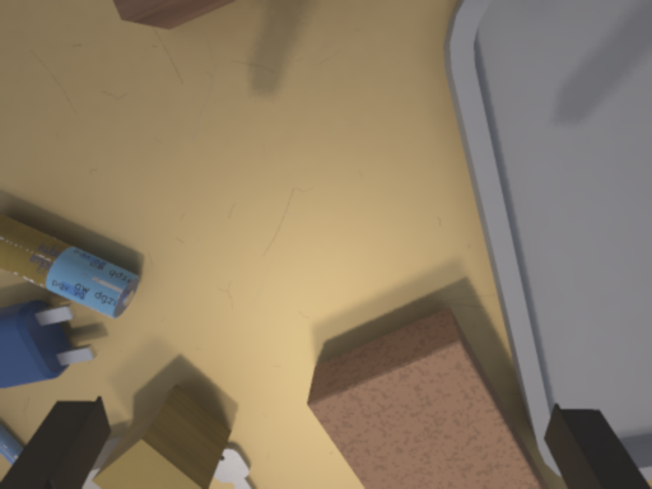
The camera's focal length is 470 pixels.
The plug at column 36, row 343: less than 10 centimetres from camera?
No.
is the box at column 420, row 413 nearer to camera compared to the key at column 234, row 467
Yes.
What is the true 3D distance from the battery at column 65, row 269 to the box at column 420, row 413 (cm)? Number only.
15.9
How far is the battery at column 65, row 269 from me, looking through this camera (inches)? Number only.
7.7
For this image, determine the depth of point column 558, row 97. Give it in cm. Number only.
16.8
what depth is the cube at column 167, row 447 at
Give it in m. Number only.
0.205
